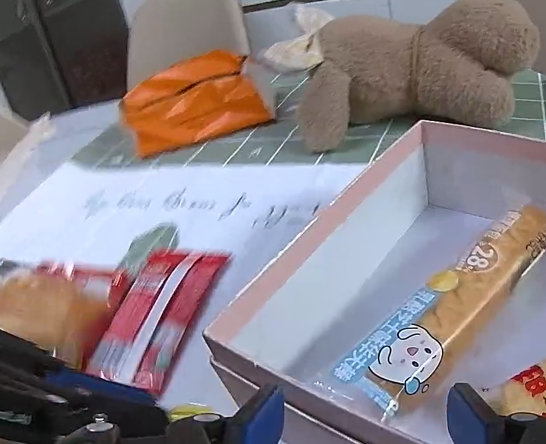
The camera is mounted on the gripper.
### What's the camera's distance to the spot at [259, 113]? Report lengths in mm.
505 mm

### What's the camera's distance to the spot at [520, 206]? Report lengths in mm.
274 mm

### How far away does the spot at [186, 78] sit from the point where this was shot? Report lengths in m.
0.506 m

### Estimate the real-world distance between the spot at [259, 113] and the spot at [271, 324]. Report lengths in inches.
12.7 in

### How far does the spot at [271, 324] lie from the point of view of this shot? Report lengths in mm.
226 mm

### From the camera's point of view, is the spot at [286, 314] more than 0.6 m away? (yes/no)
No

